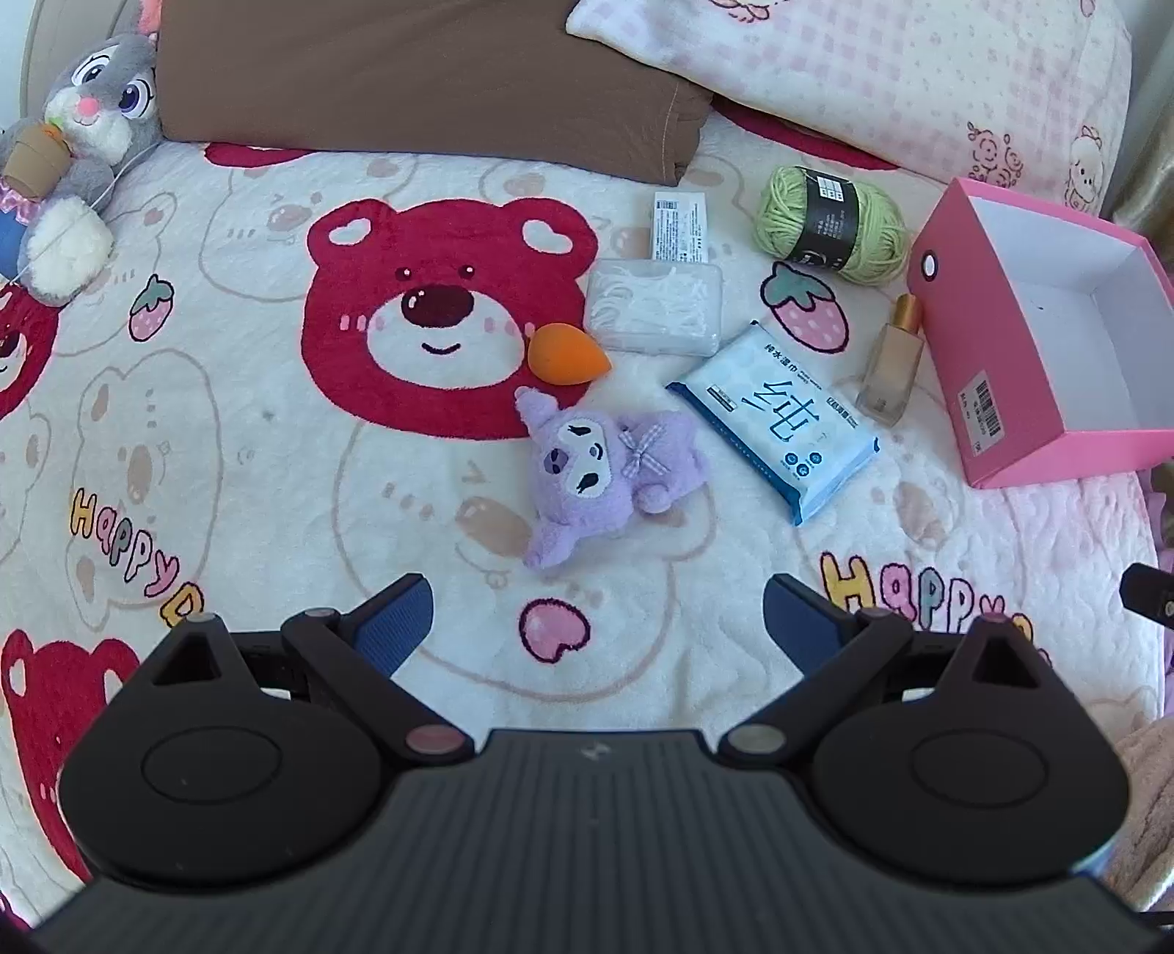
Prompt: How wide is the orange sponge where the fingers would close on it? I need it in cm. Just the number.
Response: 5.1

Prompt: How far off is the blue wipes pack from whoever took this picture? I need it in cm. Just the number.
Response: 32.7

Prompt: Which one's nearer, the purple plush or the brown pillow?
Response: purple plush

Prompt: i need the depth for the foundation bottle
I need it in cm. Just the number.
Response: 33.6

